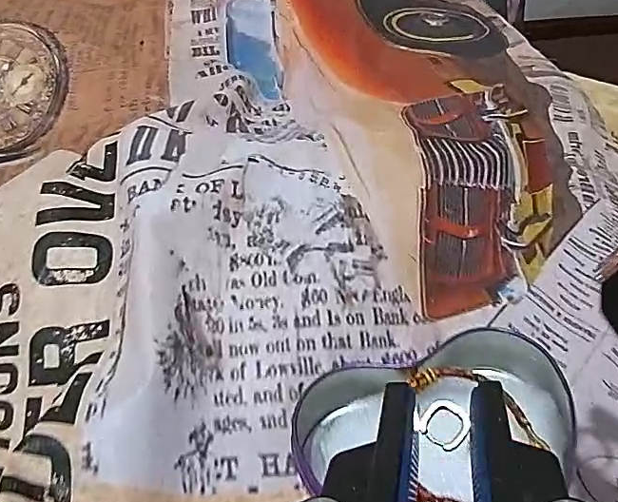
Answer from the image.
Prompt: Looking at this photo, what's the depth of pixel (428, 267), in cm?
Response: Approximately 27.6cm.

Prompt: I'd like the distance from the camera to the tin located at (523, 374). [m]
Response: Approximately 0.201m.

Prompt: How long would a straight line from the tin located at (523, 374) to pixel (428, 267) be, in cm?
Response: Approximately 8.6cm.

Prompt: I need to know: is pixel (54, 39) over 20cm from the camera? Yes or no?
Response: Yes.

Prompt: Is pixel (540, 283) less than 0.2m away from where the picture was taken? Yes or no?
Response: No.

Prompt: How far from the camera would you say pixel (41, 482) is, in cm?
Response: Approximately 18.4cm.

